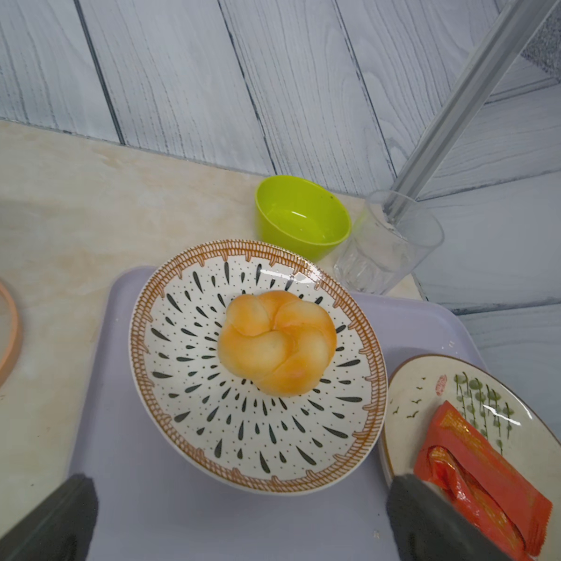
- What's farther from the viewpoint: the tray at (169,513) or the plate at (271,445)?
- The plate is more distant.
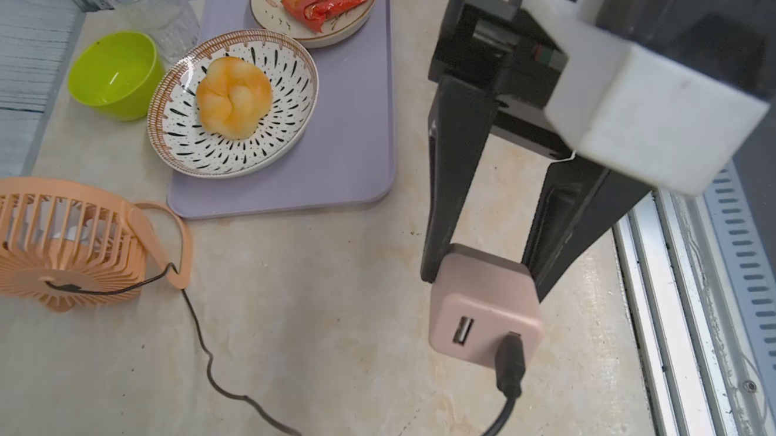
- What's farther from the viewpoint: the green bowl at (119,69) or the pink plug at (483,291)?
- The green bowl is more distant.
